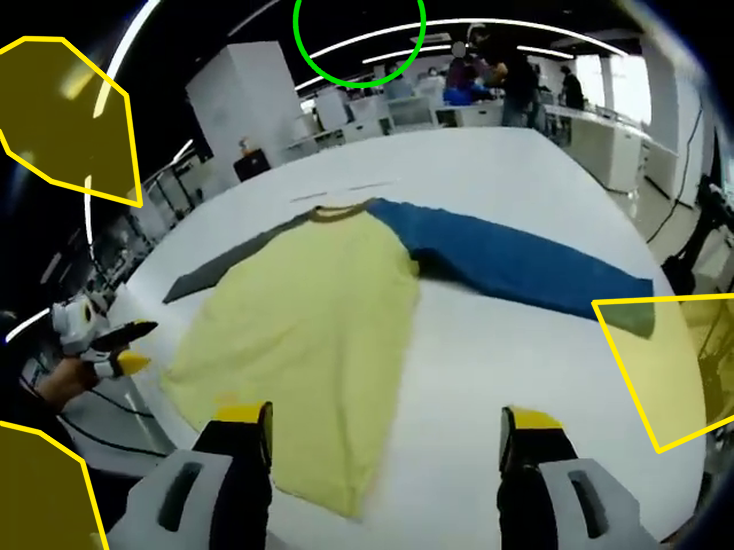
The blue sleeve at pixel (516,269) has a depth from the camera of 226 mm.
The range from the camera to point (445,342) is 200 mm.
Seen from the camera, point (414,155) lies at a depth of 584 mm.
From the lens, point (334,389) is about 194 mm away.
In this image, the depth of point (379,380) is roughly 186 mm.
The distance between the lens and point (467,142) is 598 mm.
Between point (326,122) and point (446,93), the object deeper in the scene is point (326,122).
